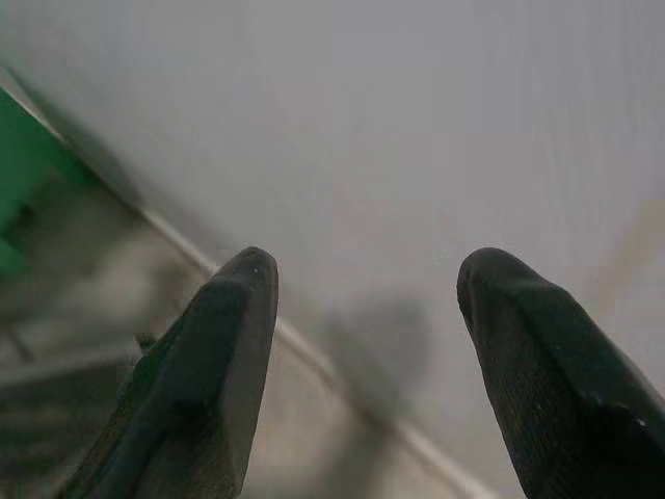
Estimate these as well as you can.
pixel (506, 329) distance from pixel (451, 466) (centimetres) = 62.1
depth of pixel (175, 267) (centimetres) = 85.8
pixel (558, 395) observed depth (centimetres) = 6.0
depth at pixel (334, 385) (centimetres) = 73.3
point-to-point distance pixel (175, 267)–pixel (334, 385) (centimetres) = 40.0
sensor-to-pixel (581, 85) distance (centimetres) = 11.6
pixel (235, 285) distance from viewpoint (centimetres) = 7.5
pixel (451, 466) vs pixel (506, 329) nearer camera = pixel (506, 329)
